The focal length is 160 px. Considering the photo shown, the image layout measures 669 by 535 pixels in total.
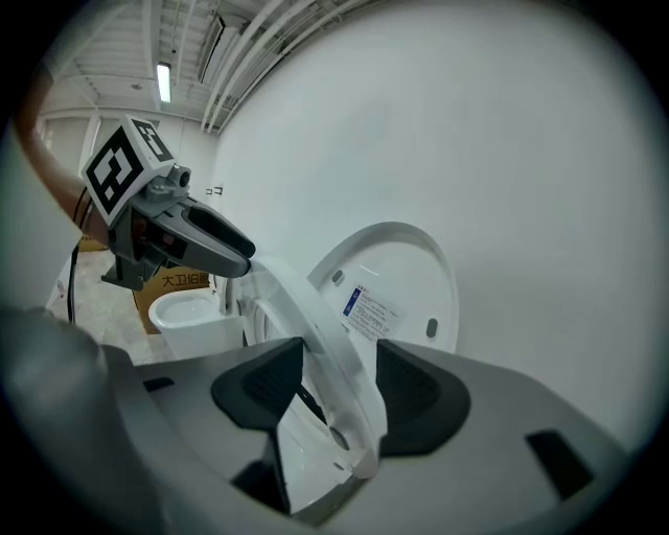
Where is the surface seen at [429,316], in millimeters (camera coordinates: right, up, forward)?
(182, -106, 282)

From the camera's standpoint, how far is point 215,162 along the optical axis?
2.33 m

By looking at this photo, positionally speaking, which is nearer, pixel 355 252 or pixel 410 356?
pixel 410 356

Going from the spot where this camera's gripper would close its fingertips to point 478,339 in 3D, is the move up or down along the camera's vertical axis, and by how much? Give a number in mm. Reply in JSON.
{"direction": "down", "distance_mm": 115}

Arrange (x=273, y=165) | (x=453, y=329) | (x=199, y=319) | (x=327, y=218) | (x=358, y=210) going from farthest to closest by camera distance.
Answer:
(x=273, y=165), (x=199, y=319), (x=327, y=218), (x=358, y=210), (x=453, y=329)

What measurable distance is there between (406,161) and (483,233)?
0.847 ft

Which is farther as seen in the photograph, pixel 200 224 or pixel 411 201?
pixel 411 201

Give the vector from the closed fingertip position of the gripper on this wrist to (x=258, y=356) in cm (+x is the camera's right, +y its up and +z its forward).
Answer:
(-3.1, 0.8, -4.2)

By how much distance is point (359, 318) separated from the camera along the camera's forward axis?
37.6 cm

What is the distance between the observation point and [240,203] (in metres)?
1.14

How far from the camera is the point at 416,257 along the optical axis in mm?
322

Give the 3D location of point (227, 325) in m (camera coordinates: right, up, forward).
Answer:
(-0.592, -0.333, 0.711)

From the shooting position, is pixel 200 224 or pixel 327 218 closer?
pixel 200 224

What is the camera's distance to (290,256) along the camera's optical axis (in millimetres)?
684

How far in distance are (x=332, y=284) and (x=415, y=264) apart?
220 mm

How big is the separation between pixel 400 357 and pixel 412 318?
10.77 inches

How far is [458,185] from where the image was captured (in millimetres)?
281

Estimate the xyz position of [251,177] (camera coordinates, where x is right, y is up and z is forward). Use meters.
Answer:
(-0.651, 0.649, 1.013)

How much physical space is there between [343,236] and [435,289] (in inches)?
11.96

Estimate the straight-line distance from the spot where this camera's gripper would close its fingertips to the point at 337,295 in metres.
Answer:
0.32

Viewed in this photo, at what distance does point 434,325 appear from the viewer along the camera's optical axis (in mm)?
269

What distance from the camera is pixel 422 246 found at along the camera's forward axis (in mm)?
315

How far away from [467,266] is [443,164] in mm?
243

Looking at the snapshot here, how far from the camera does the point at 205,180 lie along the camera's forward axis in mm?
2681

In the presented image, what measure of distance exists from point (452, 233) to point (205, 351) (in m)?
1.17

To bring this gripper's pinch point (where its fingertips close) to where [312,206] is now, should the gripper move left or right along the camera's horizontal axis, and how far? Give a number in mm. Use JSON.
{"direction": "left", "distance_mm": 93}

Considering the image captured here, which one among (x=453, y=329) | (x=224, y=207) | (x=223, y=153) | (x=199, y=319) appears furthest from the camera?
(x=223, y=153)
